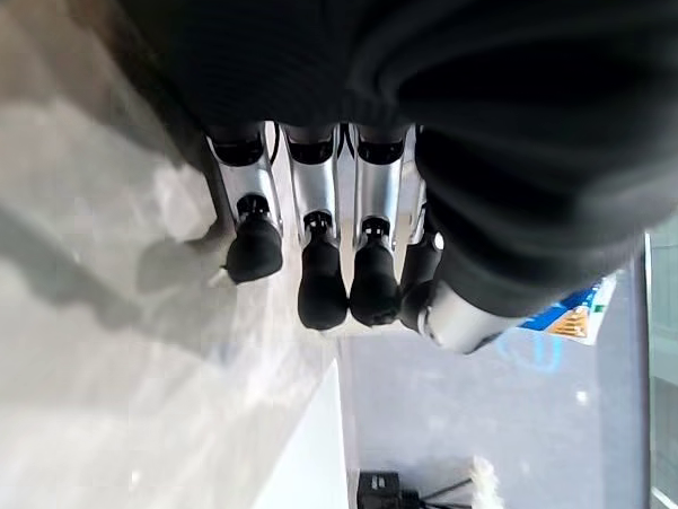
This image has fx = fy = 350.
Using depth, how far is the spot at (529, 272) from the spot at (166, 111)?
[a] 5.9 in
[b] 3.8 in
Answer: b
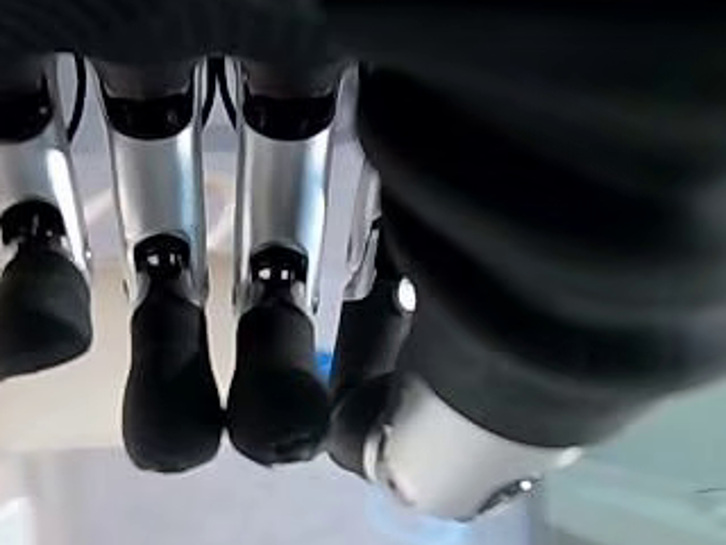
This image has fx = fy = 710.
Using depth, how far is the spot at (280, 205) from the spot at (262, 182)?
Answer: 0.2 in
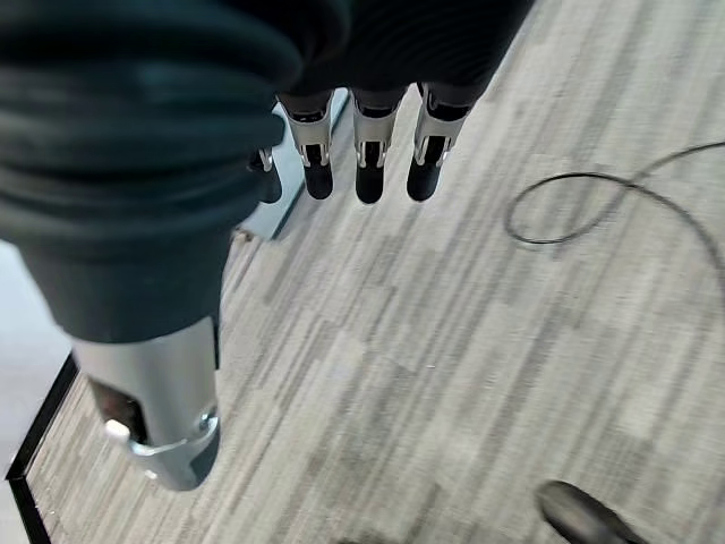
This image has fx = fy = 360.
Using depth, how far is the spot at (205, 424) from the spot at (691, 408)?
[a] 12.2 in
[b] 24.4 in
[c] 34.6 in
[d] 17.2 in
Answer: b
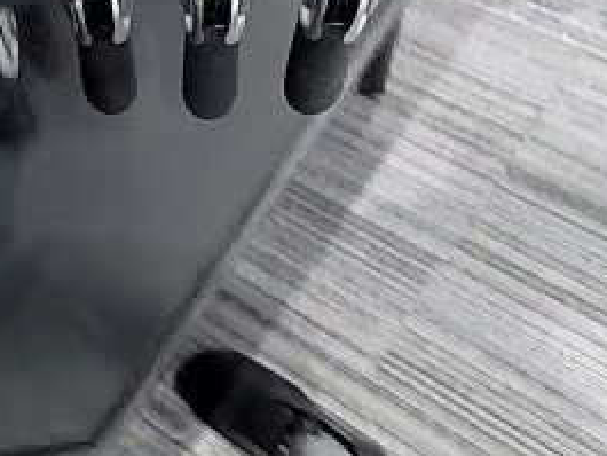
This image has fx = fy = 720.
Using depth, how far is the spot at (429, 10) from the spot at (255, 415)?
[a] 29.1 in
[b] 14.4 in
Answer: b
